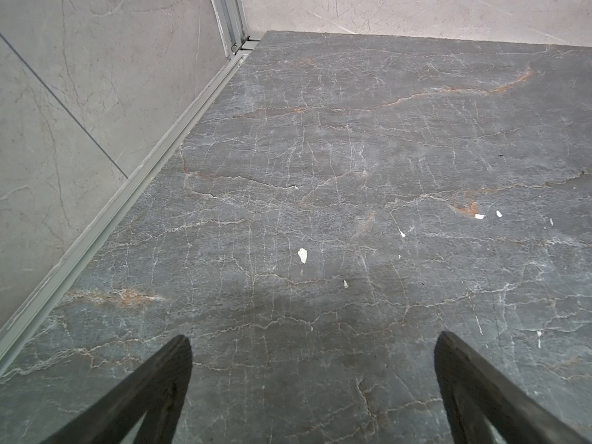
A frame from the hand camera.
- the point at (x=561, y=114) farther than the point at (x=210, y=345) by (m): 0.063
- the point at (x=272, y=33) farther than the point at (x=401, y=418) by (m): 0.242
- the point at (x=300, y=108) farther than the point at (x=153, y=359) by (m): 0.180
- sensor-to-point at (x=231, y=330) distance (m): 0.153
